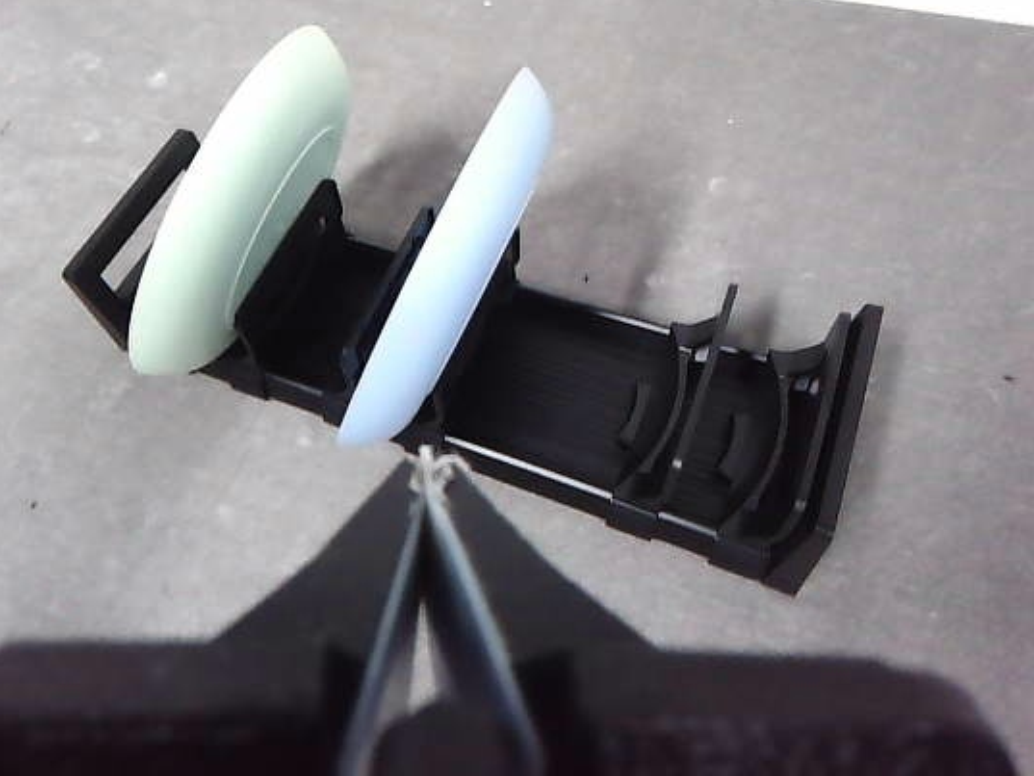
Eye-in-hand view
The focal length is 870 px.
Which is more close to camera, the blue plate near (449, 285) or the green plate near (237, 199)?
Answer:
blue plate
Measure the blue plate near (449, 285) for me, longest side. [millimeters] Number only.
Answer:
158
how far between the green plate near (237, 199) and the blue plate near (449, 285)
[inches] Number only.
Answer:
4
